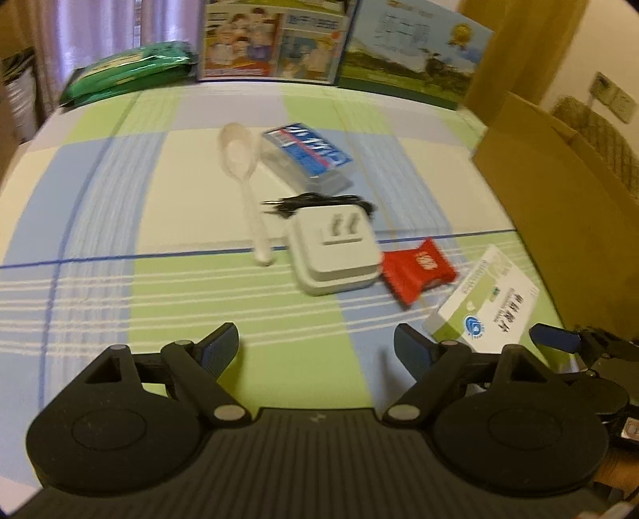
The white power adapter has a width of 6 centimetres.
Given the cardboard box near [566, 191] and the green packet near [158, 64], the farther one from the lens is the green packet.
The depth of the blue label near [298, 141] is 26 centimetres.
